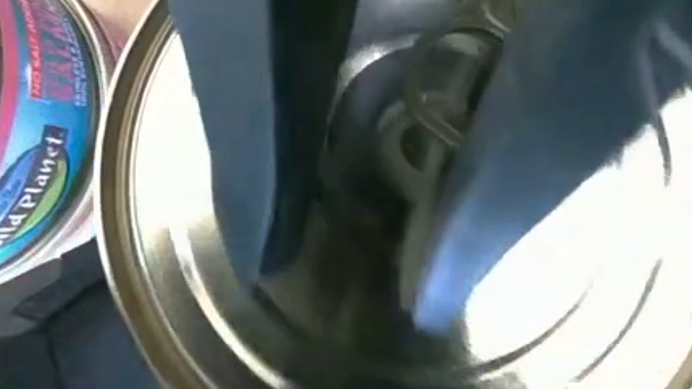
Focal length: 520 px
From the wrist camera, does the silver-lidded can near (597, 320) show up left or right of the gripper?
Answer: Right
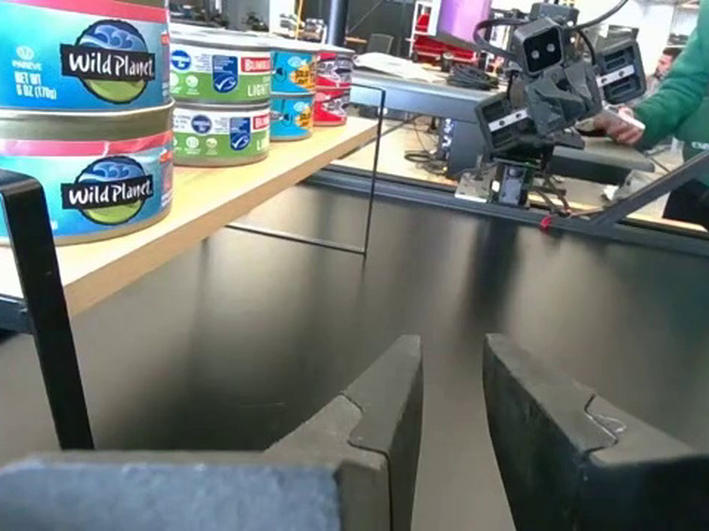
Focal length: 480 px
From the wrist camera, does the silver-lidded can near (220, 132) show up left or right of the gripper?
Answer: Left
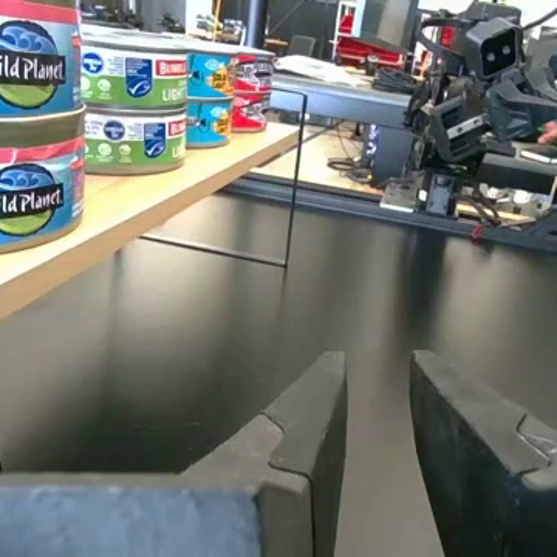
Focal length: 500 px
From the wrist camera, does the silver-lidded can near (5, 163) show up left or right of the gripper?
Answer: Left
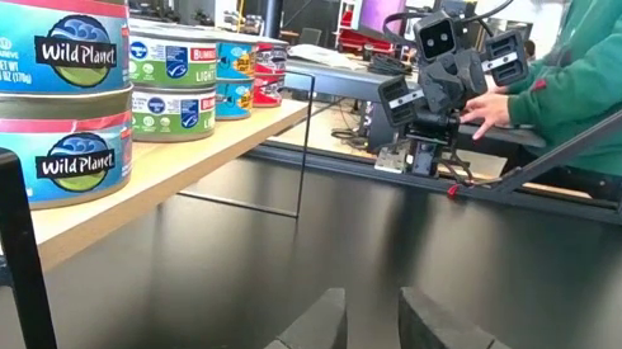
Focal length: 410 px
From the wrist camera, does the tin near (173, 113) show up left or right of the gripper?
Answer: Left
